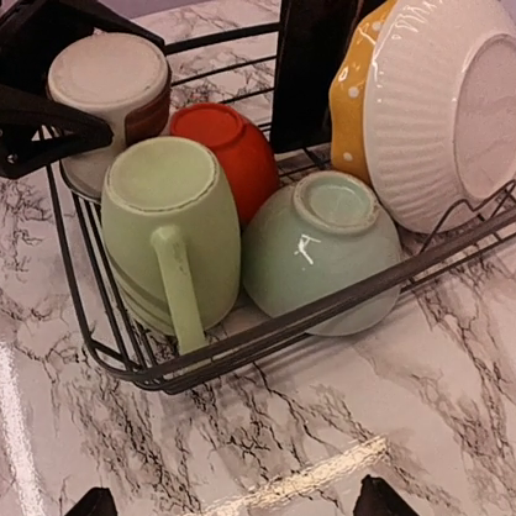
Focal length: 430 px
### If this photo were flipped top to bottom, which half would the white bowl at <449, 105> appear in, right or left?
right

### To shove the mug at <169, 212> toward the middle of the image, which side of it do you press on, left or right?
left

